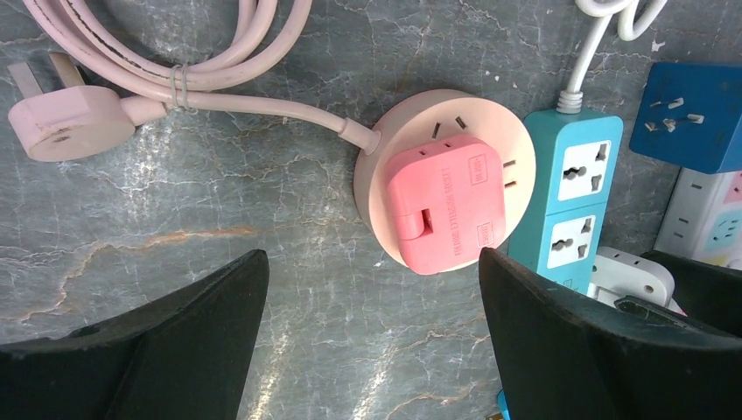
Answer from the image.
Increasing the gripper's distance from the blue cube socket at <686, 135> requires a lateral move to the left.
Measured from the gripper's fingertips, the farther of the teal power strip at <555, 236> and the white power strip at <702, 222> is the white power strip.
the on-screen vertical direction for getting the blue cube socket at <686, 135> to the white power strip at <702, 222> is down
